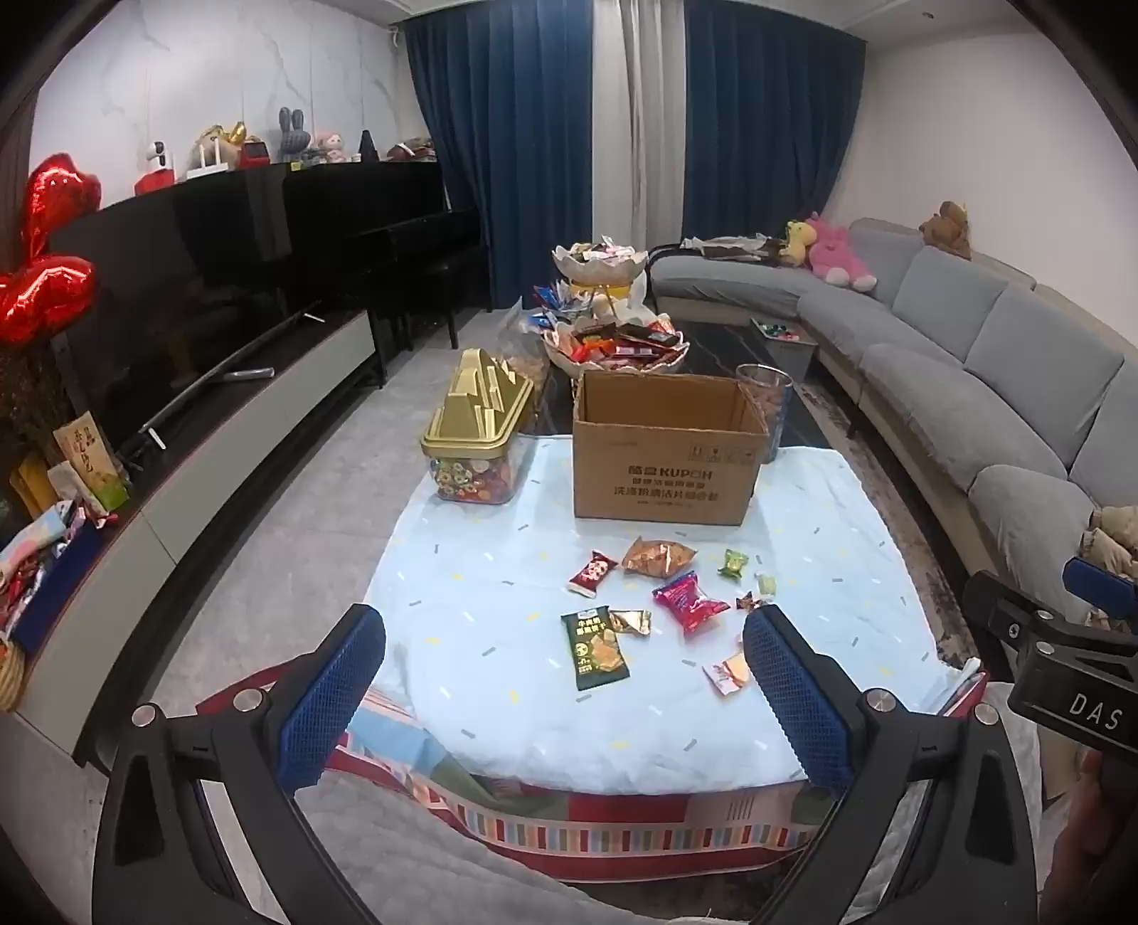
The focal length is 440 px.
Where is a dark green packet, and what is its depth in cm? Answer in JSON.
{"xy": [598, 663], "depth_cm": 40.8}
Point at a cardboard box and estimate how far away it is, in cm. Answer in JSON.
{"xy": [661, 447], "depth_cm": 49.5}
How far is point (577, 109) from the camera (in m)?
1.95
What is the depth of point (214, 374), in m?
1.11
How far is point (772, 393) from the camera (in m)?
0.60
